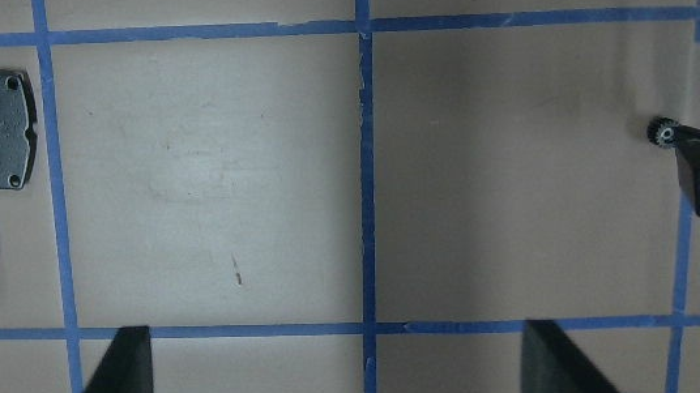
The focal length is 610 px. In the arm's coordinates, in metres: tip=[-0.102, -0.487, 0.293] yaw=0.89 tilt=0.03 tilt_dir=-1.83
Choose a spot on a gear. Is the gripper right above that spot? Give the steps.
Gear: pixel (661, 129)
Spot straight below the gripper: (317, 143)
Offset right in the image ~ 0.253 m
Offset up in the image ~ 0.005 m
Image right, in the arm's axes = (cos(yaw), sin(yaw)) = (cos(0.89), sin(0.89)) = (0.629, 0.777)
Image up, in the arm's axes = (-sin(yaw), cos(yaw)) = (-0.777, 0.629)
Move = offset right * image right + offset up * image up = 0.253 * (0.629, 0.777) + 0.005 * (-0.777, 0.629) = (0.155, 0.200) m
Goal = tip + move = (-0.102, -0.487) + (0.155, 0.200) = (0.053, -0.287) m
Distance to move = sqrt(0.155**2 + 0.200**2) = 0.253 m
Lined up (within 0.02 m)? 0.253 >= 0.02, so no
